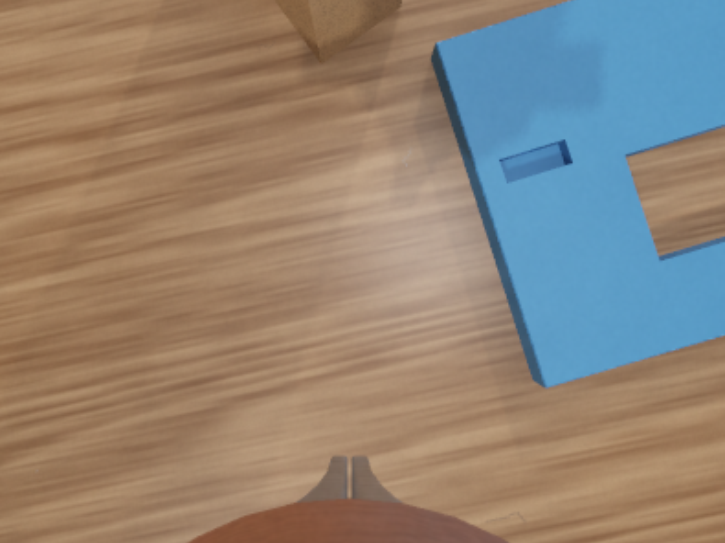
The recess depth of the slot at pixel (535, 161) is 0.7 cm.
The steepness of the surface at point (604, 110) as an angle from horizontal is 0 degrees.
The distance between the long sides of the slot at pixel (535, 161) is 0.8 cm.
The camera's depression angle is 90 degrees.
